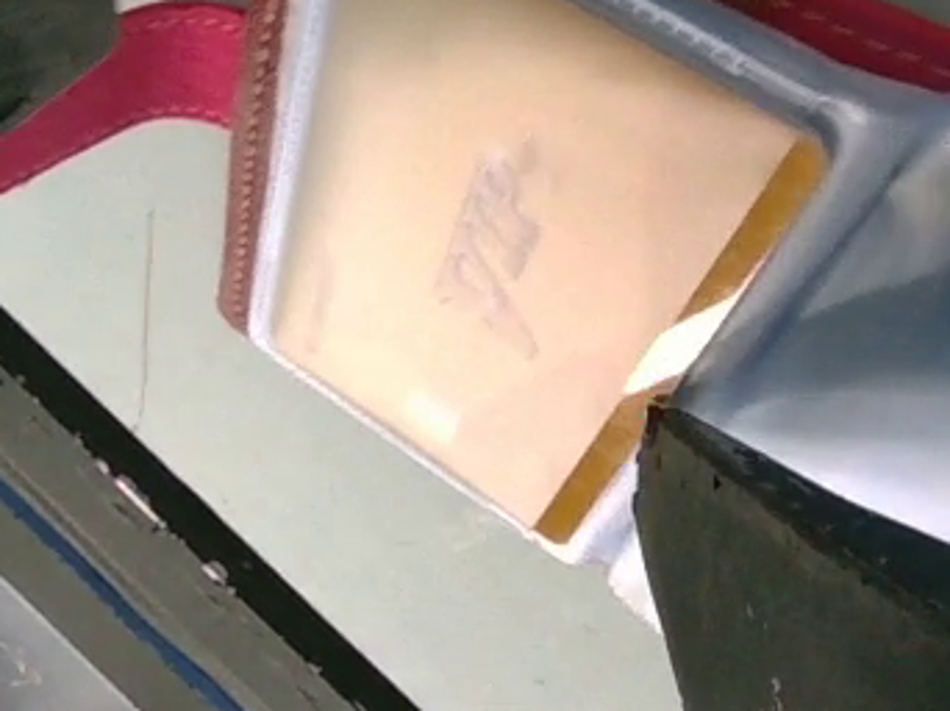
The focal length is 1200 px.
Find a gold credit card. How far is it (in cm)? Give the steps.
Pixel: (545, 201)
Opposite edges: (304, 124), (701, 348)
Size in pixels = √((701 - 304)² + (348 - 124)²) = 456 px
Physical size ≈ 5.6 cm
Depth = focal length · physical size / size in pixels = 1200 · 5.6 / 456 = 14.7 cm
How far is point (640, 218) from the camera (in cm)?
13.1
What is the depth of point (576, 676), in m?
0.22
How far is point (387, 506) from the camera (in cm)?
22.2
